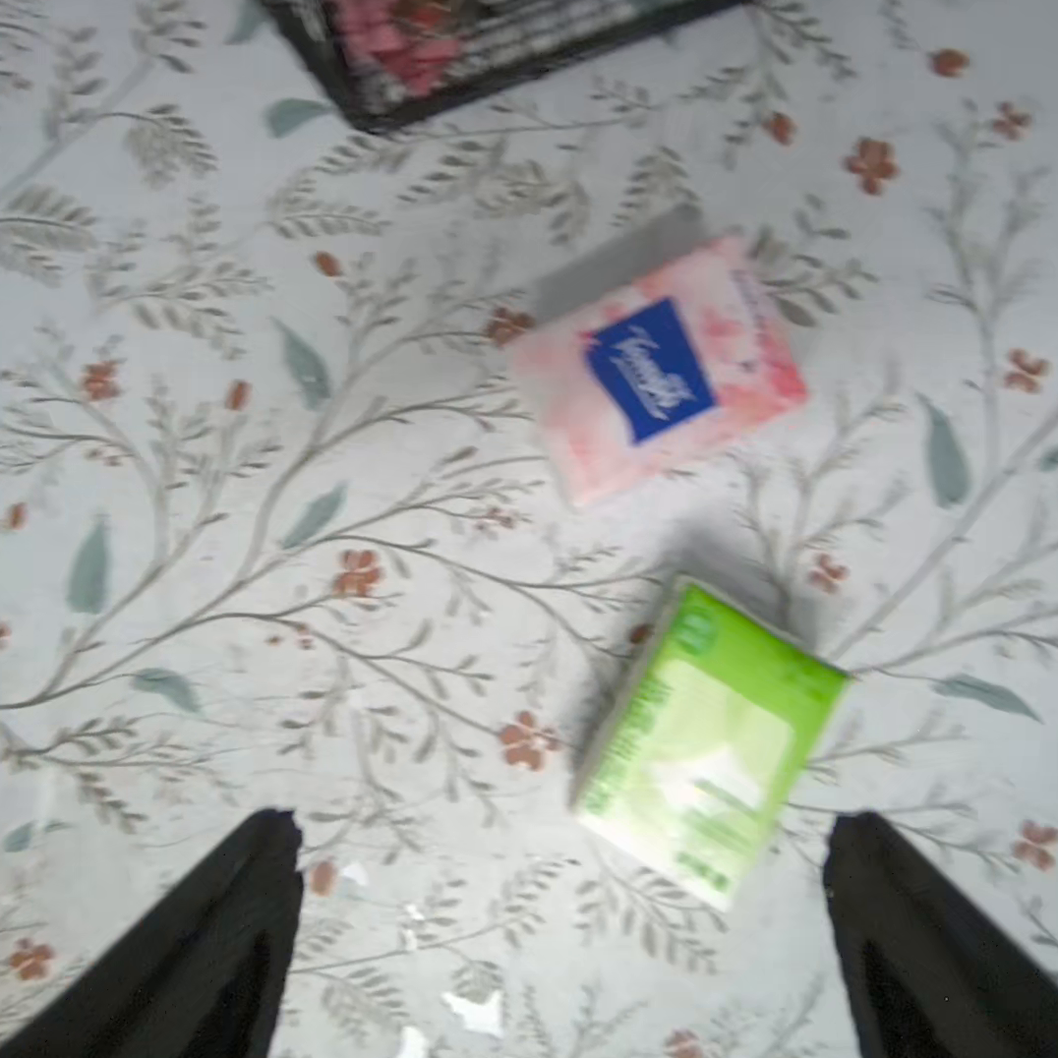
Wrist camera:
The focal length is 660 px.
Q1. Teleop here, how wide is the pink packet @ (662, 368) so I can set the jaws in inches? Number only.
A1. 2.1

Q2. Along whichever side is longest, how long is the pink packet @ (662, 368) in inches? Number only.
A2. 3.1

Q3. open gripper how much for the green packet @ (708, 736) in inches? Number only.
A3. 2.2

